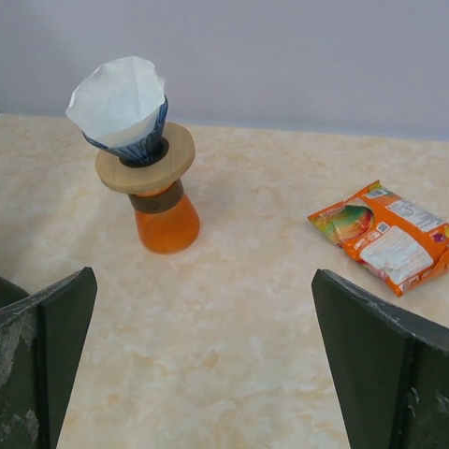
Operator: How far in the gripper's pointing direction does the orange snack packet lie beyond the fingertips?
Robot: ~7.4 inches
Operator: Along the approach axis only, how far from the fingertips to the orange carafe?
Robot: ~9.0 inches
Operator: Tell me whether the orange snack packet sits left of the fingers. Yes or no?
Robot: no
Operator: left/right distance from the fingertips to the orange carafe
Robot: 2.1 inches left
